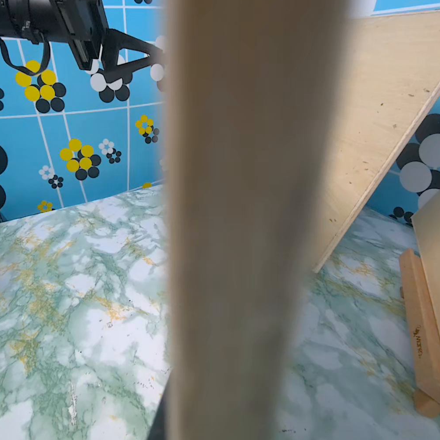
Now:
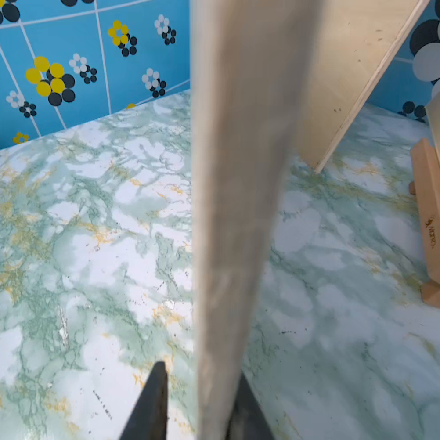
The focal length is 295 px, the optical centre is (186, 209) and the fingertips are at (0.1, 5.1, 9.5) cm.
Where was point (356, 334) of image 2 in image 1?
[353, 439]
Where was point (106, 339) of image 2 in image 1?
[114, 422]
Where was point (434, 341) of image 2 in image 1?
out of view
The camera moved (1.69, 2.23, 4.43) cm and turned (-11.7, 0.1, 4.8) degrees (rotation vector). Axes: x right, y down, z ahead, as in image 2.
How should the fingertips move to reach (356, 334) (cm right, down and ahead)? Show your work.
Same point in image 1: (353, 439)
Lens distortion: small
Corrected for the turn = (353, 439) rotated by (11.7, -0.1, -4.8) degrees = (347, 342)
Shift in x = 347 - 356 = -9 px, too small to triangulate
Depth by eye ≈ 25.7 cm
Right of the camera ≈ 14.7 cm
Down from the camera ≈ 10.2 cm
Offset = (right, down, depth) - fingertips = (14.7, 10.2, 25.7) - (0.1, 5.1, 9.5) = (14.6, 5.1, 16.2) cm
Between the fingers? no
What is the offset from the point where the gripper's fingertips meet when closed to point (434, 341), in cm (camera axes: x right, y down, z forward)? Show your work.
Same point in image 1: out of view, so can't triangulate
Depth by eye ≈ 24.8 cm
Right of the camera ≈ 20.8 cm
Down from the camera ≈ 10.4 cm
Offset = (right, down, depth) - fingertips = (20.8, 10.4, 24.8) - (0.1, 5.1, 9.5) = (20.7, 5.3, 15.3) cm
Between the fingers? no
